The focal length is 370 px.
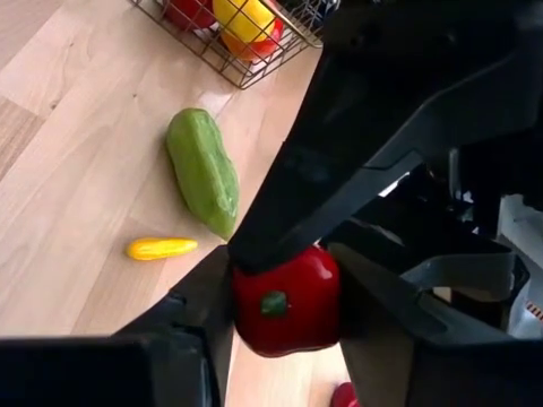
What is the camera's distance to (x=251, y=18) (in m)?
0.371

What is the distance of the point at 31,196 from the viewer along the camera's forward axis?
0.880ft

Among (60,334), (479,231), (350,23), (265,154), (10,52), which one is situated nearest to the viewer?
(350,23)

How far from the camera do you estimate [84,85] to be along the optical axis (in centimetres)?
32.3

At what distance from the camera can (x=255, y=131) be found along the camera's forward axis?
0.444 m

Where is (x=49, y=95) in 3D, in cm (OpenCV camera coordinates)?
(-19.1, -9.3, 30.0)

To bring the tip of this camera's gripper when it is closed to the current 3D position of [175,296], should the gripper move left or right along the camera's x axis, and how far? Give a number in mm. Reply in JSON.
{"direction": "left", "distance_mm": 20}

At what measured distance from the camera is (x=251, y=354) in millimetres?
347

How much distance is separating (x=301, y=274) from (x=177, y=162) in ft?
0.891

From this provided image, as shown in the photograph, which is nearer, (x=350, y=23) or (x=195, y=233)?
(x=350, y=23)

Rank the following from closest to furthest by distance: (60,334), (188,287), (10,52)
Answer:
1. (188,287)
2. (60,334)
3. (10,52)

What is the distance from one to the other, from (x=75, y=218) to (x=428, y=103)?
0.277m

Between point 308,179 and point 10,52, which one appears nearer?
point 308,179

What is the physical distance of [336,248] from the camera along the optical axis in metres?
0.106

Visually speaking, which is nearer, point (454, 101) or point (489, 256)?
point (454, 101)

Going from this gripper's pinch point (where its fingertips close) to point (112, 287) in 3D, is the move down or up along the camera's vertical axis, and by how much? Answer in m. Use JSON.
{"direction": "down", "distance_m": 0.049}

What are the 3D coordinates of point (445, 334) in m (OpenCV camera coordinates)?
(0.029, 0.022, 0.063)

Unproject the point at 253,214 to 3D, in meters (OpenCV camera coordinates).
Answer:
(-0.005, 0.003, 0.095)

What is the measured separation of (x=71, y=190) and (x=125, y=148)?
0.064 meters

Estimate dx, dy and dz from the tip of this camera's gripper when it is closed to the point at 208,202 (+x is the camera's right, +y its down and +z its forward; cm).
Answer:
(-5.8, -1.9, 21.8)

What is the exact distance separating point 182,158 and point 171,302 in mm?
278

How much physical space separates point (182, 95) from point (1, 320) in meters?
0.266

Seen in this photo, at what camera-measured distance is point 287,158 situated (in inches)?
3.84

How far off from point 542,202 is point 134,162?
11.75 inches

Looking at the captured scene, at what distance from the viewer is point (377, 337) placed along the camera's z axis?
7.5cm

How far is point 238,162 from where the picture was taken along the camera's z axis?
0.412 m

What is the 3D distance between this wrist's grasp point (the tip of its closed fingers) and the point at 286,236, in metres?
0.024
